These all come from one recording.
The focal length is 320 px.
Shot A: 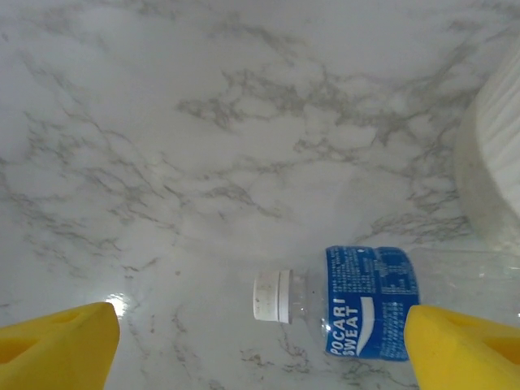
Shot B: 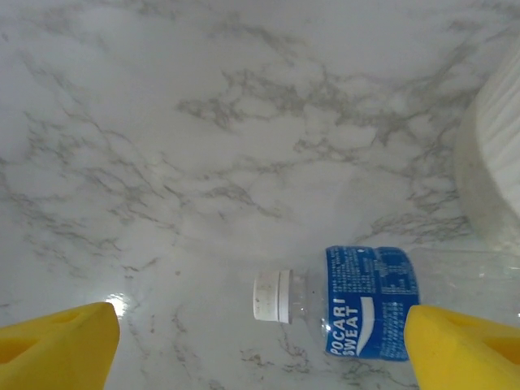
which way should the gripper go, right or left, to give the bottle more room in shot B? left
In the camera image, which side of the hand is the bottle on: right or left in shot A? right
